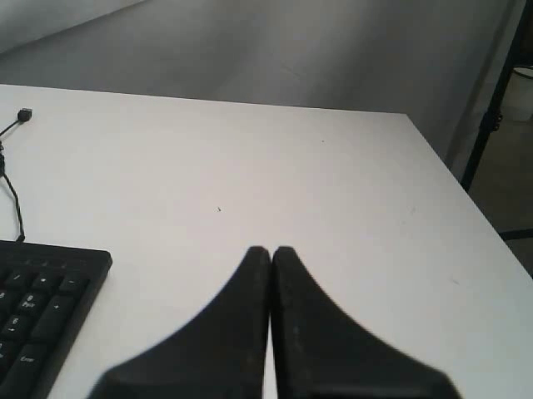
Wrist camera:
In the wrist view, the vertical jog that puts the tool tip in line with the keyboard at (42, 312) is 0.109 m down.
To line up with the keyboard at (42, 312), the gripper must shift left.
To be level with the keyboard at (42, 312), the gripper must still advance 0.138 m.
